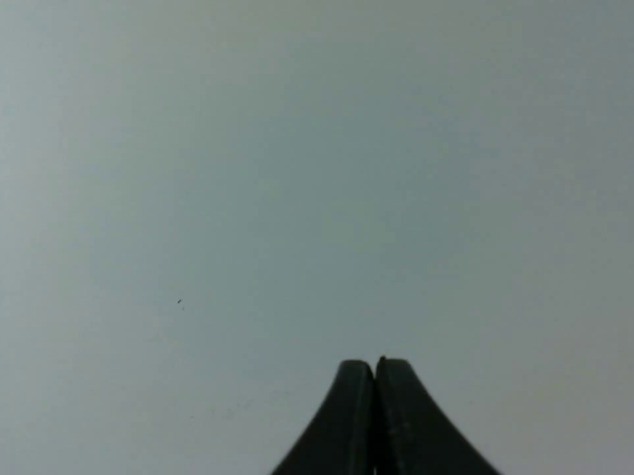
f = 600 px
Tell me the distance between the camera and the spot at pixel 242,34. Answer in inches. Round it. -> About 20 inches from the camera.
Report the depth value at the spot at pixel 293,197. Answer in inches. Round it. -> Maybe 21 inches.
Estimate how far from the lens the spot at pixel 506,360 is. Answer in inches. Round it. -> I'd say 20 inches.
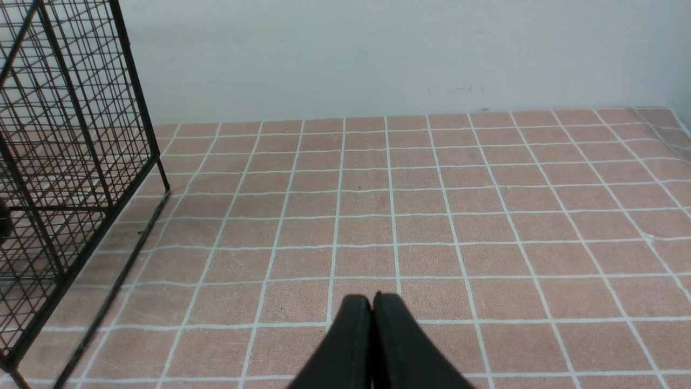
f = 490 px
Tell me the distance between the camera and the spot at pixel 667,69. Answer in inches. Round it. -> About 21 inches from the camera.
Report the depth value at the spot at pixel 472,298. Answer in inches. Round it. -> Maybe 13 inches.
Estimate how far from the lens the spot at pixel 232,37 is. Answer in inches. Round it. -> I'd say 20 inches.
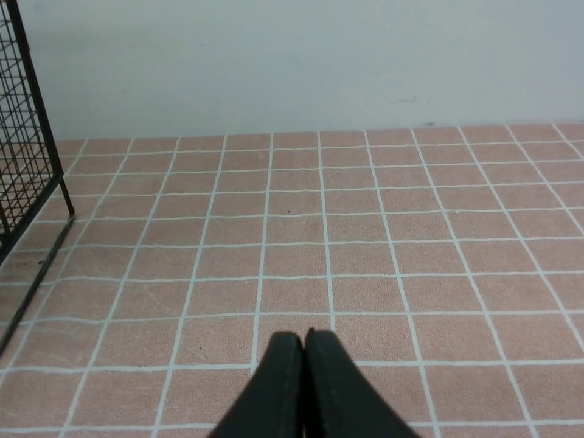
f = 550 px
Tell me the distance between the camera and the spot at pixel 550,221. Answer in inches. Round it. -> About 16 inches from the camera.
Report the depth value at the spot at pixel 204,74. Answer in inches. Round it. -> Maybe 21 inches.
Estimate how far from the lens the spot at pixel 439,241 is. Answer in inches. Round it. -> I'd say 16 inches.
